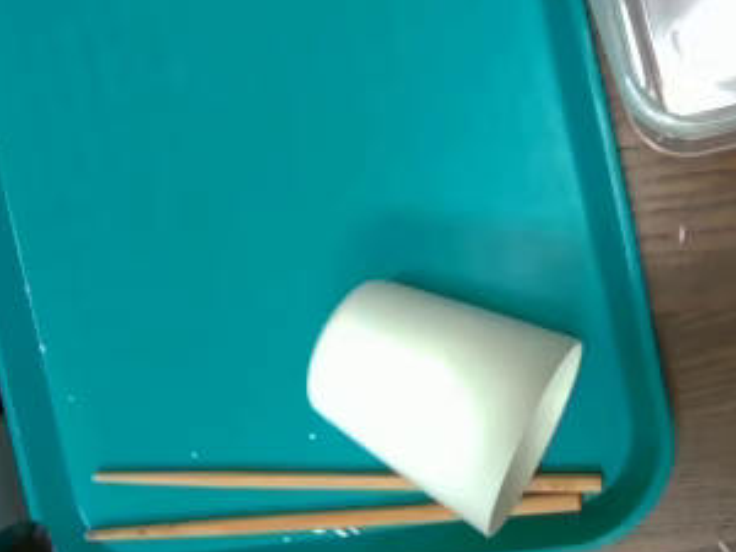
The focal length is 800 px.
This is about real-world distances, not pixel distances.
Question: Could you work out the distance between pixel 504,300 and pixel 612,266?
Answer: Close to 5 centimetres.

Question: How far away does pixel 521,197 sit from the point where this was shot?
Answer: It's roughly 32 centimetres from the lens.

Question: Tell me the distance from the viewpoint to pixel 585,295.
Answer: Estimated at 31 centimetres.

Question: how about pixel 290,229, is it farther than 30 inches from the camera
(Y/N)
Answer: N.

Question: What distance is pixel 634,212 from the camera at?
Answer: Somewhere near 30 centimetres.

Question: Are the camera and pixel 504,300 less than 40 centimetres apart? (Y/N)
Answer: Y.

